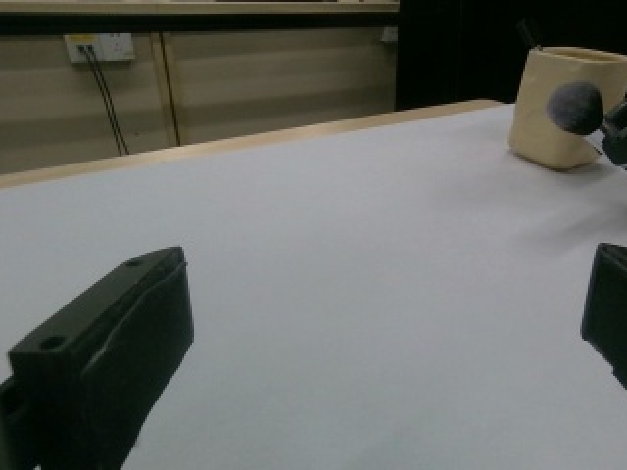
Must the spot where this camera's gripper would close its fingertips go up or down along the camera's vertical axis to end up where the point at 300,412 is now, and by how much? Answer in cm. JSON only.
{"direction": "down", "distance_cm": 7.1}

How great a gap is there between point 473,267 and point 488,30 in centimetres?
134.5

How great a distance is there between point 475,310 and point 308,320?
98 millimetres

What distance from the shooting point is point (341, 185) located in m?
0.390

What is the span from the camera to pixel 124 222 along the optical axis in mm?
331

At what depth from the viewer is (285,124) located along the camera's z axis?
5.745 feet

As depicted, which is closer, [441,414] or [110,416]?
[110,416]

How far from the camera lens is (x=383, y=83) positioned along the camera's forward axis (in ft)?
6.309

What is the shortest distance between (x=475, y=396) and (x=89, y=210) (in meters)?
0.308

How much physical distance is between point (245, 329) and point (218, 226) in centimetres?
11.6

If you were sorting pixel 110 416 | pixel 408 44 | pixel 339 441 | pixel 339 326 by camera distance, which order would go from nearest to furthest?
pixel 110 416, pixel 339 441, pixel 339 326, pixel 408 44

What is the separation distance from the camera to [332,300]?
0.832 ft

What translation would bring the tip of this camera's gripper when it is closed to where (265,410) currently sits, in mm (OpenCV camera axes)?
(-39, 70, 78)

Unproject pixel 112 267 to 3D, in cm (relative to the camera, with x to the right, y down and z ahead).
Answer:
(-12.7, 2.1, 28.1)

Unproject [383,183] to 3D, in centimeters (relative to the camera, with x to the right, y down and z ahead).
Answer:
(6.6, -4.9, 39.7)

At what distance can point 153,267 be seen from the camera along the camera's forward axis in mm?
79

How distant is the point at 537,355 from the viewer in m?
0.215

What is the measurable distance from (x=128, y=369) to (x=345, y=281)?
0.207 metres

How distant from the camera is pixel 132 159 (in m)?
0.496

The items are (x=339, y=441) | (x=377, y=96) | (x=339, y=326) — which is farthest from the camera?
(x=377, y=96)

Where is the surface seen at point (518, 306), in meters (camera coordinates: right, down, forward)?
(0.124, 0.043, 0.248)

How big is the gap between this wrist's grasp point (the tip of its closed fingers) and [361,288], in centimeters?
15.3

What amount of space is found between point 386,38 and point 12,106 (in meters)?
1.383

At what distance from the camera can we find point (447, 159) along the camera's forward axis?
0.447m

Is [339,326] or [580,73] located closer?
[339,326]

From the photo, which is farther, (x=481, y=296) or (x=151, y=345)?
(x=481, y=296)

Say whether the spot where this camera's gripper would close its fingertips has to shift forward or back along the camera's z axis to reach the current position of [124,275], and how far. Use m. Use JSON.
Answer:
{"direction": "back", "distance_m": 0.035}
